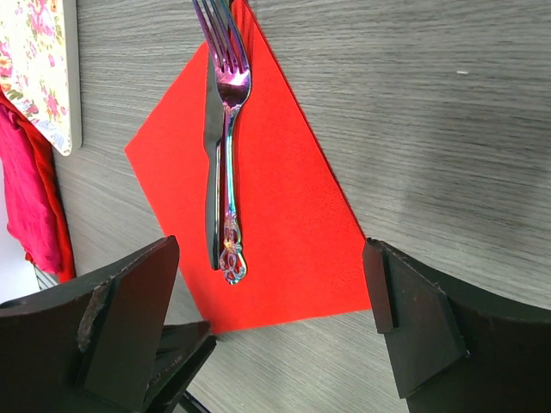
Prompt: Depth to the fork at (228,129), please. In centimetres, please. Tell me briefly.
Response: About 22.9 centimeters from the camera.

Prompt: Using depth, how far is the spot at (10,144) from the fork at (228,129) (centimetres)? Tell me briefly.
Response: About 40.9 centimeters.

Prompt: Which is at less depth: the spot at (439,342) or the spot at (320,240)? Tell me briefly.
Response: The spot at (439,342).

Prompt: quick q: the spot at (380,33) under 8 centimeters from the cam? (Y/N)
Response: N

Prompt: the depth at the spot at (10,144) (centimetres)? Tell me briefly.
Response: The depth is 46.1 centimeters.

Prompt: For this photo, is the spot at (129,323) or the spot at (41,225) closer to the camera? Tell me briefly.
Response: The closer one is the spot at (129,323).

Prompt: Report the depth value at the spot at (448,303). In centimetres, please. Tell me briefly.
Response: About 7.9 centimeters from the camera.

